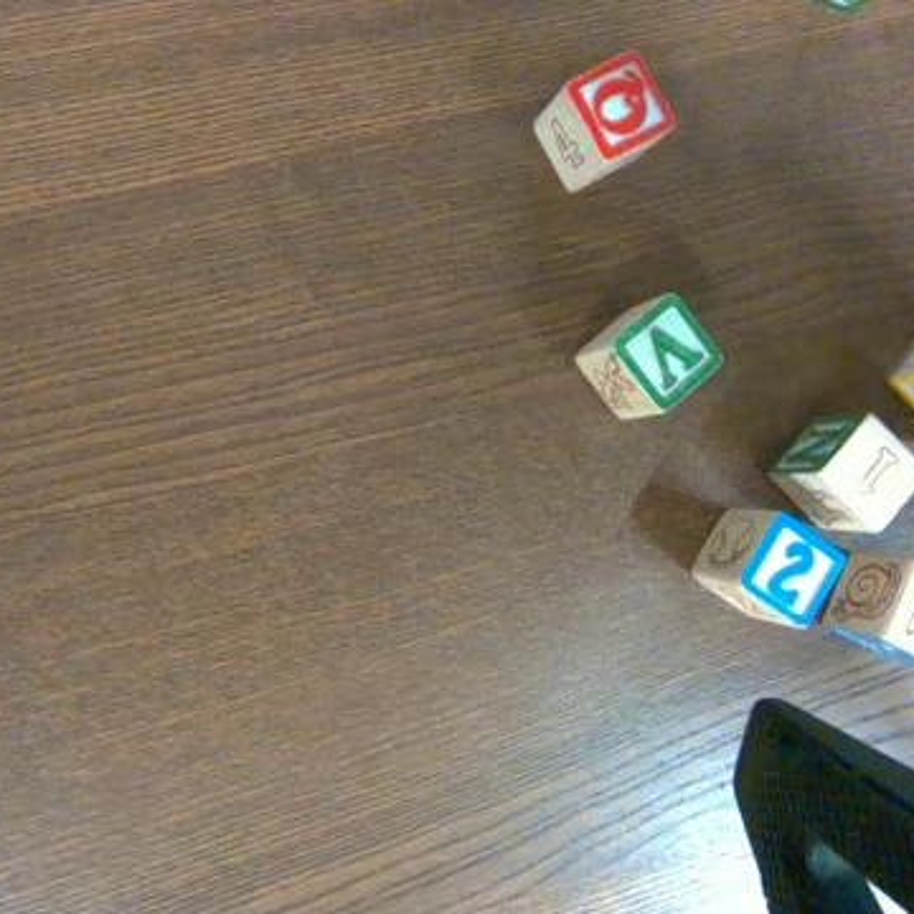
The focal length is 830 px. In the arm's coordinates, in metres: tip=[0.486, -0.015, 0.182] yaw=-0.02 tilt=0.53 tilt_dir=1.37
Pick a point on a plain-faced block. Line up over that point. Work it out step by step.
Plain-faced block: pixel (902, 610)
Spot straight below the gripper: (274, 593)
Gap right in the image ≈ 0.212 m
Gap up in the image ≈ -0.005 m
Image right, in the arm's axes = (cos(yaw), sin(yaw)) = (cos(-0.02), sin(-0.02)) = (1.000, -0.020)
Image up, in the arm's axes = (-sin(yaw), cos(yaw)) = (0.020, 1.000)
Move = gap right · image right + gap up · image up = 0.212 · (1.000, -0.020) + (-0.005) · (0.020, 1.000) = (0.212, -0.009) m
Target = tip + move = (0.486, -0.015) + (0.212, -0.009) = (0.698, -0.024) m
Distance to move = √(0.212² + (-0.009)²) = 0.212 m
Lined up before moving (within 0.02 m)? 0.212 ≥ 0.02, so no
